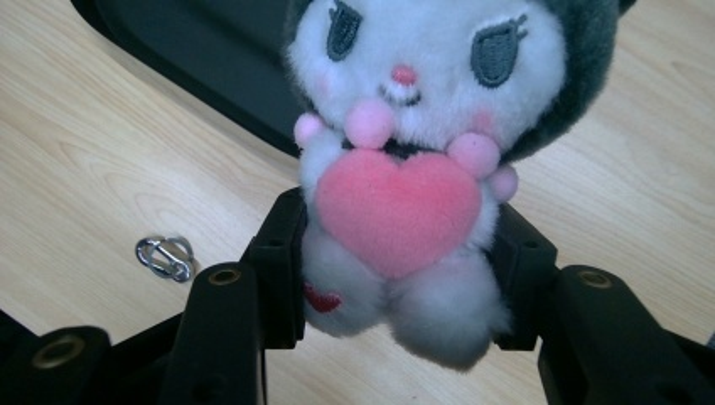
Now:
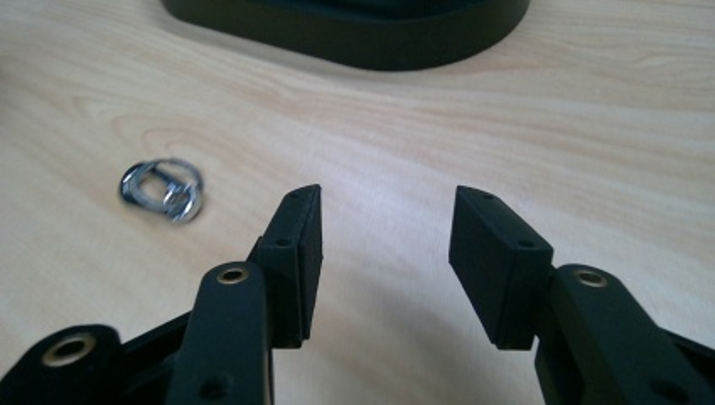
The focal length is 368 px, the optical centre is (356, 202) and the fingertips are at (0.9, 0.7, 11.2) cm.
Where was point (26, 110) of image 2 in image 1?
[19, 149]
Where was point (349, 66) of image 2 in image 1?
[286, 153]
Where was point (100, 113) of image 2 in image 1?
[91, 167]
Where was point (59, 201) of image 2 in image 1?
[94, 250]
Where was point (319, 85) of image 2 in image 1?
[263, 169]
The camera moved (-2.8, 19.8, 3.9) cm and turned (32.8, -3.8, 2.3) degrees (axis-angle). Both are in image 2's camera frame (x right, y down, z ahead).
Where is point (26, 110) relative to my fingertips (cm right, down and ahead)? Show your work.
Same point in image 1: (19, 149)
Lens distortion: small
Corrected for the turn = (19, 149) rotated by (-32.8, 3.8, -2.3) degrees = (35, 382)
Shift in y = 382 - 110 = 272 px
Pixels from centre = 382 - 202 = 180 px
Depth = (focal length · move down - pixels from centre · move ahead) / shift = (368 · 19.8 - 180 · 3.9) / 272 = (7286.4 - 702) / 272 = 6584.4 / 272 = 24.2 cm
Right of the camera ≈ -22.0 cm
Down from the camera ≈ -6.1 cm
Offset = (right, down, depth) - fingertips = (-22.0, -6.1, 24.2) - (0.9, 0.7, 11.2) = (-22.9, -6.8, 13.0) cm
If I closed now, would that point be between the fingertips? no
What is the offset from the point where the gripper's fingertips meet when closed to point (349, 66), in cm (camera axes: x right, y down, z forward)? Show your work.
Same point in image 1: (286, 153)
Lens distortion: small
Corrected for the turn = (286, 153) rotated by (-32.8, 3.8, -2.3) degrees = (309, 377)
Shift in y = 377 - 66 = 311 px
Pixels from centre = 377 - 202 = 175 px
Depth = (focal length · move down - pixels from centre · move ahead) / shift = (368 · 19.8 - 175 · 3.9) / 311 = (7286.4 - 682.5) / 311 = 6603.9 / 311 = 21.2 cm
Right of the camera = (x - centre x) · depth / focal length = (349 - 356) · 21.2 / 368 = -0.4 cm
Down from the camera = (y - centre y) · depth / focal length = (66 - 202) · 21.2 / 368 = -7.8 cm
Offset = (right, down, depth) - fingertips = (-0.4, -7.8, 21.2) - (0.9, 0.7, 11.2) = (-1.3, -8.5, 10.0) cm
If I closed now, would that point be between the fingertips? no
